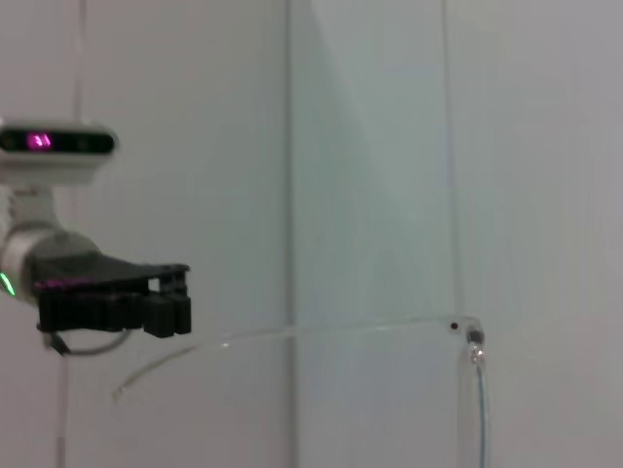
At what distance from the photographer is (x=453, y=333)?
0.661 metres

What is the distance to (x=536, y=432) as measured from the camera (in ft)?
1.780

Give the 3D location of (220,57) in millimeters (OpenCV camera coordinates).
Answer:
(-168, -307, 1022)

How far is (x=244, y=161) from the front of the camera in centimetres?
102.6

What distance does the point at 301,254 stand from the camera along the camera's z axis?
104.3cm

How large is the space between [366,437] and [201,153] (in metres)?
0.518

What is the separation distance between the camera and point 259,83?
3.474ft

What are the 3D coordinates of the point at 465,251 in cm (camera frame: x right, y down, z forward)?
(16.4, 1.7, 65.3)

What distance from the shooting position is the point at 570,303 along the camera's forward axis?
518mm

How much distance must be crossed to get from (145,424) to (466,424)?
0.512 metres

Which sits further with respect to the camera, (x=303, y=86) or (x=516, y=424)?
(x=303, y=86)

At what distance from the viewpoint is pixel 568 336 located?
0.518 m

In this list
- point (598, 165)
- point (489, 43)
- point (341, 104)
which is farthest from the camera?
point (341, 104)

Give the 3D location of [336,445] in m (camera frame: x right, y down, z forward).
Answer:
(0.028, 0.316, 0.894)

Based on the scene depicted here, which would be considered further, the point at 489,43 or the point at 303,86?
the point at 303,86

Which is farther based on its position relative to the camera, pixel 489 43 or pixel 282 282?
pixel 282 282

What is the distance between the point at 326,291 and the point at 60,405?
1.385 ft

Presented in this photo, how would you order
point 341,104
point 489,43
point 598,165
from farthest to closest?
point 341,104 → point 489,43 → point 598,165

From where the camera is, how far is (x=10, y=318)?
2.690ft

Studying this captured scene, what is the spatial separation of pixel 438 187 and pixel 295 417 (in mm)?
519

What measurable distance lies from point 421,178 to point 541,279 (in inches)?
9.30

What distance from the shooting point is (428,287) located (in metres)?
0.709

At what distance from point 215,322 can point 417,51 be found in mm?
525
